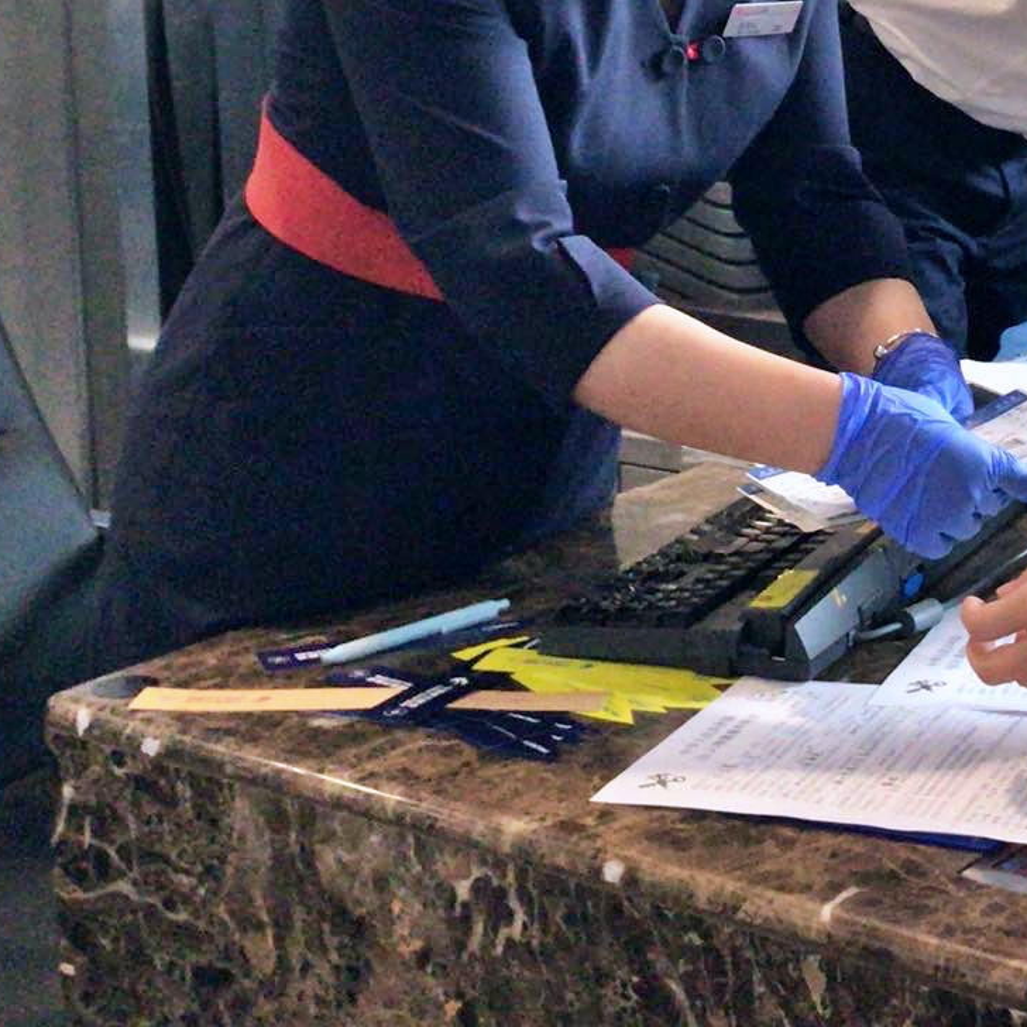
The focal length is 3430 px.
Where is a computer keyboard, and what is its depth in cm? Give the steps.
Pixel: (749, 597)
Edges: (541, 632), (1020, 511)
Size in the image = √((1020 − 541)² + (632 − 511)²) = 494 px
Real size ≈ 24.6 cm
Depth = focal length × real size / size in the image = 3430 × 24.6 / 494 = 170.8 cm
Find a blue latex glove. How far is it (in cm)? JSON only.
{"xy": [923, 467], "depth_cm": 169.2}
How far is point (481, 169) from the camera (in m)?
1.716
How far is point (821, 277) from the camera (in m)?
2.076
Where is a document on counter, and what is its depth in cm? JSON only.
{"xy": [909, 770], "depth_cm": 155.0}
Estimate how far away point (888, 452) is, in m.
1.695
